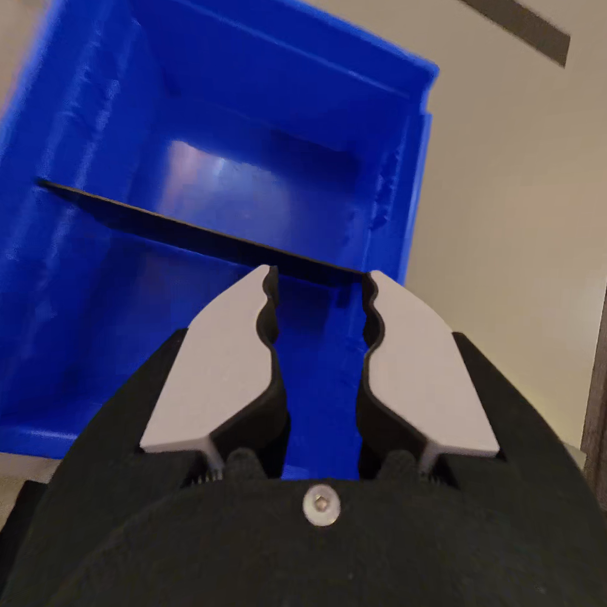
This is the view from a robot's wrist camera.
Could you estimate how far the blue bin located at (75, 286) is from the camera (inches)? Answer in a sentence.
The blue bin located at (75, 286) lies at roughly 8.7 inches from the camera.
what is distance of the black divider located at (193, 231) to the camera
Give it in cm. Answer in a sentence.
Relative to the camera, the black divider located at (193, 231) sits at a depth of 19.7 centimeters.
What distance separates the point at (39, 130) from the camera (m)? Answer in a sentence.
The point at (39, 130) sits 0.164 meters from the camera.
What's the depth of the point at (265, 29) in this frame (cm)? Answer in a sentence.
Along the camera's viewing axis, the point at (265, 29) is 19.4 centimeters out.
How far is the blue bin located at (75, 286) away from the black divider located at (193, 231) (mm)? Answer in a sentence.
The straight-line distance between the blue bin located at (75, 286) and the black divider located at (193, 231) is 96 millimeters.
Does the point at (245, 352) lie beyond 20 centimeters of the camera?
no
